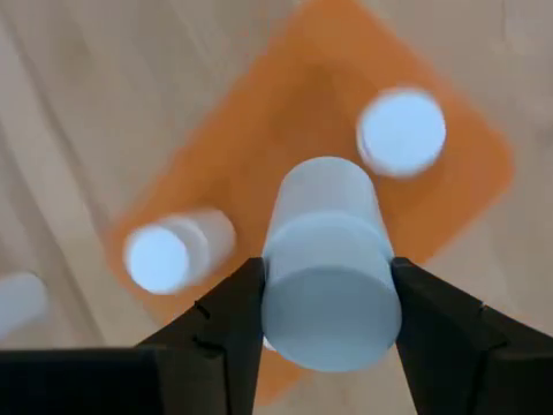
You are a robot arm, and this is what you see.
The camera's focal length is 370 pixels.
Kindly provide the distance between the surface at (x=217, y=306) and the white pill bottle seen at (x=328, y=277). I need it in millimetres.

Roughly 29 mm.

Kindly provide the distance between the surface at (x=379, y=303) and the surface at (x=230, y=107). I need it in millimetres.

Roughly 196 mm.

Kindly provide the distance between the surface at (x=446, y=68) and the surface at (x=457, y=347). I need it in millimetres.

Roughly 205 mm.

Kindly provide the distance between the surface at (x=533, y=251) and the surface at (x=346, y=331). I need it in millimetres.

Roughly 193 mm.

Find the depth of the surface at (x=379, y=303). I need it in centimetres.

The surface at (x=379, y=303) sits about 8.9 cm away.

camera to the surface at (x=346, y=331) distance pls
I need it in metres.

Close to 0.092 m.

